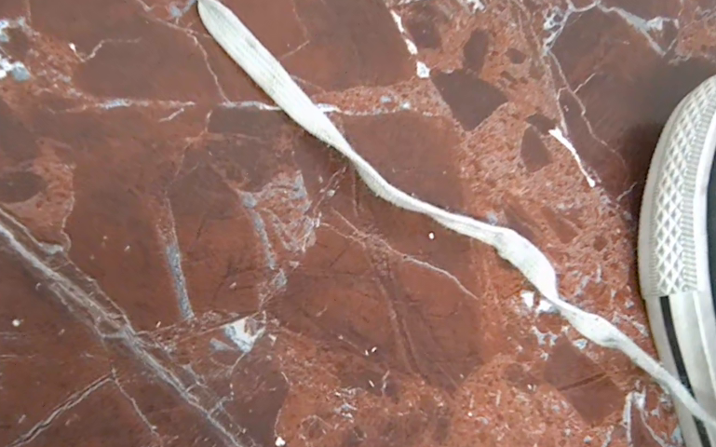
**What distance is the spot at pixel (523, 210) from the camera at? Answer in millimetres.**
251 millimetres.

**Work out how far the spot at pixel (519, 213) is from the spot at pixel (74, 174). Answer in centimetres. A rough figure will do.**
16 centimetres.

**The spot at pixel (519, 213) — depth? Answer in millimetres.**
250 millimetres.

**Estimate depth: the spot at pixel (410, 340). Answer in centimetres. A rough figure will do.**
21 centimetres.

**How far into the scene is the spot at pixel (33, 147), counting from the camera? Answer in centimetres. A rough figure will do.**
18 centimetres.

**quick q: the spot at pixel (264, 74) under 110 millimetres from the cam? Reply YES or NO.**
NO.

